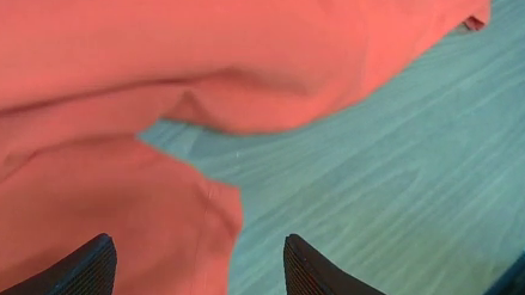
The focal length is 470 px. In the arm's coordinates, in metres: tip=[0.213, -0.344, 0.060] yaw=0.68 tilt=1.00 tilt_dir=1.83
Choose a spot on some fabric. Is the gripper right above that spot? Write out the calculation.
Fabric: pixel (12, 34)
Spot straight below the gripper: (140, 228)
Offset right in the image ~ -0.048 m
Offset up in the image ~ 0.071 m
Image right, in the arm's axes = (cos(yaw), sin(yaw)) = (cos(0.68), sin(0.68)) = (0.778, 0.629)
Image up, in the arm's axes = (-sin(yaw), cos(yaw)) = (-0.629, 0.778)
Move = offset right * image right + offset up * image up = -0.048 * (0.778, 0.629) + 0.071 * (-0.629, 0.778) = (-0.082, 0.025) m
Target = tip + move = (0.213, -0.344) + (-0.082, 0.025) = (0.131, -0.319) m
Distance to move = sqrt((-0.082)**2 + 0.025**2) = 0.086 m
Lined up (within 0.02 m)? 0.086 >= 0.02, so no
